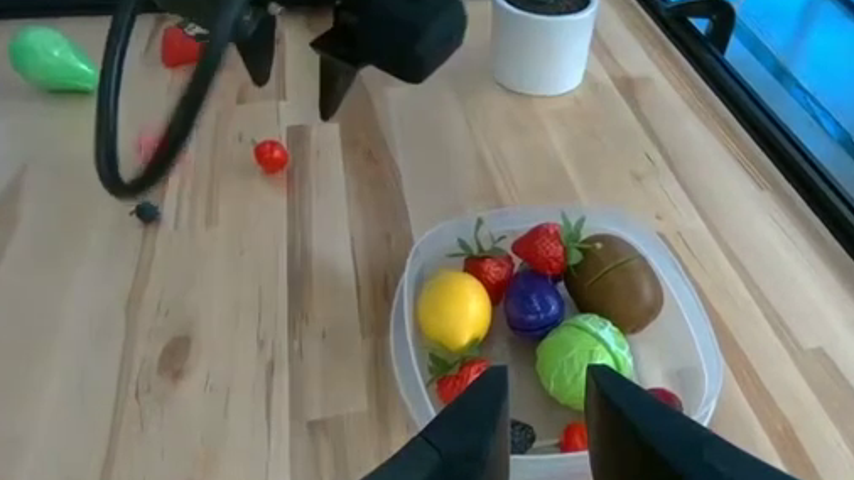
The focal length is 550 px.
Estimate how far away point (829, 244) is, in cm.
42.5
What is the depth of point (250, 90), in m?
0.50
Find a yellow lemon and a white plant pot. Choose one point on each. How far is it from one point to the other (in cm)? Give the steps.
Yellow lemon: at (453, 298), depth ≈ 31.1 cm
White plant pot: at (539, 41), depth ≈ 48.4 cm
Gap in the image plane ≈ 23.4 cm
Depth gap = 48.4 − 31.1 = 17.3 cm
Straight-line distance = √(gap in the image plane² + depth gap²) = √(23.4² + 17.3²) = 29.1 cm
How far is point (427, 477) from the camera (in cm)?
6.4
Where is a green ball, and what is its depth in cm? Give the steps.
Position in the image: (584, 342)
Opposite edges: (542, 384), (623, 335)
Size in the image = √((623 − 542)² + (384 − 335)²) = 95 px
Actual size ≈ 5.1 cm
Depth = focal length × actual size ÷ size in the image = 550 × 5.1 ÷ 95 = 29.5 cm
